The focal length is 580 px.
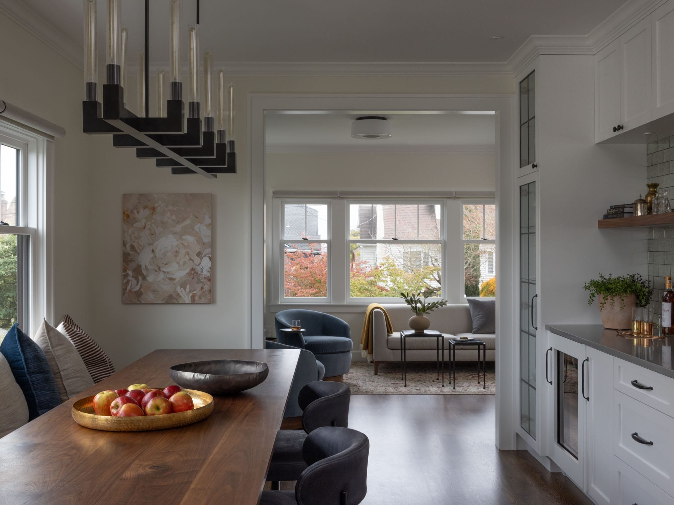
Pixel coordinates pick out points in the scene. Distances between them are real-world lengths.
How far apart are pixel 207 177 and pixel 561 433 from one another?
247cm

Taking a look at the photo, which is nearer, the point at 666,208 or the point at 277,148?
the point at 666,208

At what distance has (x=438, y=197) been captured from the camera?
7498 millimetres

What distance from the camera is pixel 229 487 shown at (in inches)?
53.2

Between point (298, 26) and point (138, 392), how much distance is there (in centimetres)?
234

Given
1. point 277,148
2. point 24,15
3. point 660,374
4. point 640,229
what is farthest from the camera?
point 277,148

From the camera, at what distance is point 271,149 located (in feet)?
24.1

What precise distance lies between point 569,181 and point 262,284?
2.10 meters

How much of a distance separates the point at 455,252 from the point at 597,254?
3956 millimetres

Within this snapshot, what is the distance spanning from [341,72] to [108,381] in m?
2.63

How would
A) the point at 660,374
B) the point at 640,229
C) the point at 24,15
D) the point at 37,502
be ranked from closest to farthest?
the point at 37,502
the point at 660,374
the point at 24,15
the point at 640,229

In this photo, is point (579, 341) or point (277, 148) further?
point (277, 148)

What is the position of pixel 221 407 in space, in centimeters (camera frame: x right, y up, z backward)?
(-41, -56, -207)

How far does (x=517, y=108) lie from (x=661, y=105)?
1.25 meters

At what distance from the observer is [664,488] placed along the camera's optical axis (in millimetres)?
2362

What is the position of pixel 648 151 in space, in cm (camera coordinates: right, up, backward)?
(189, 62, -361)

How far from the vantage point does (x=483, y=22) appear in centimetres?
335

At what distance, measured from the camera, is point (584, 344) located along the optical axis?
3105 millimetres

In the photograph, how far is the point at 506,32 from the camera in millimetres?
3501

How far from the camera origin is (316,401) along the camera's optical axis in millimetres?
2395

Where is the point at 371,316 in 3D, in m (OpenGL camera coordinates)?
(0.41, -0.75, -6.85)

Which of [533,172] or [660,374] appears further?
[533,172]

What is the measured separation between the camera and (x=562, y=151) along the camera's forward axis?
3.61 metres
